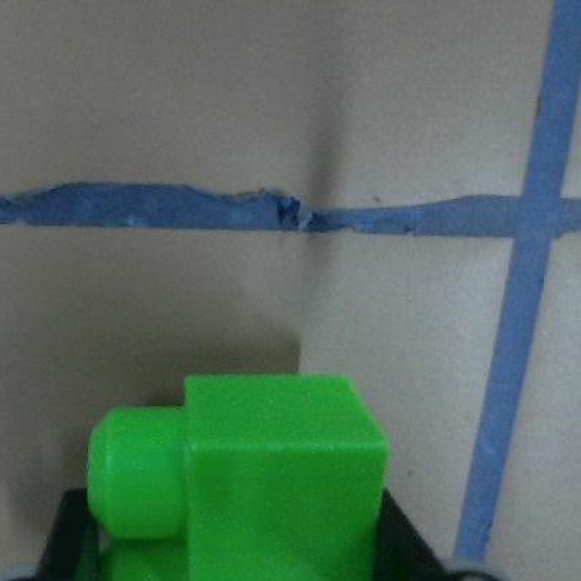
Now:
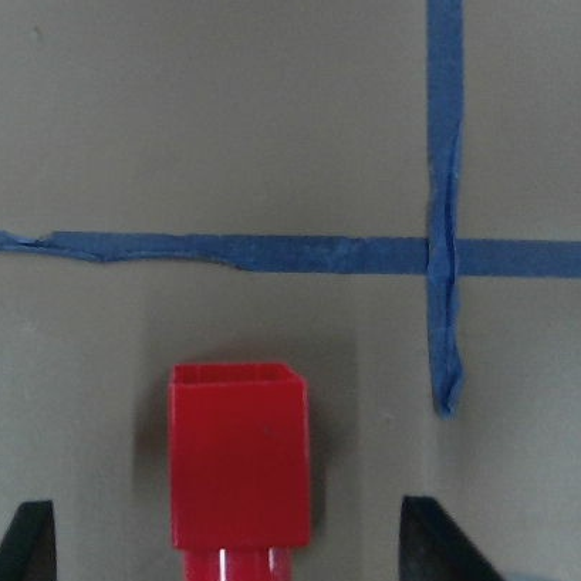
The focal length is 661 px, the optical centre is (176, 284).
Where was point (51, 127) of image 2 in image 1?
out of view
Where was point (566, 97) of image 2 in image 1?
out of view
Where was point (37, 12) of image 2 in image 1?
out of view
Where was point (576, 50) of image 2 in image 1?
out of view
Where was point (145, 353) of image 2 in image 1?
out of view
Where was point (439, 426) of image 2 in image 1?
out of view
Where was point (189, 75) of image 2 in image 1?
out of view
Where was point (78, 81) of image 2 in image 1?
out of view
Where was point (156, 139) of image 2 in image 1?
out of view
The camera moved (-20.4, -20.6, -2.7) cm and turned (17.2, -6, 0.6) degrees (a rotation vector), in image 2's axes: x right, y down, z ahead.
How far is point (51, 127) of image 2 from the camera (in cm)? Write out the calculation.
In image 1: out of view, so can't triangulate
Depth: about 18.2 cm
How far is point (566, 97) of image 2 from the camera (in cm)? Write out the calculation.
In image 1: out of view, so can't triangulate
Depth: about 18.2 cm
